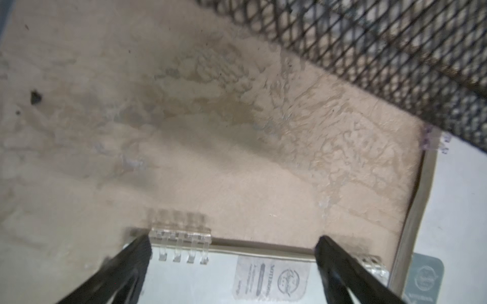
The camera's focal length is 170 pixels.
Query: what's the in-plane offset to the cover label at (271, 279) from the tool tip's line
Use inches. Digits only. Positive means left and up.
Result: -1.1, -2.2
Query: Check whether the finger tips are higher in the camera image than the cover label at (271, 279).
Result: yes
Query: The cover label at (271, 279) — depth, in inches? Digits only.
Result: 5.1
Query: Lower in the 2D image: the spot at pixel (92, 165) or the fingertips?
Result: the fingertips
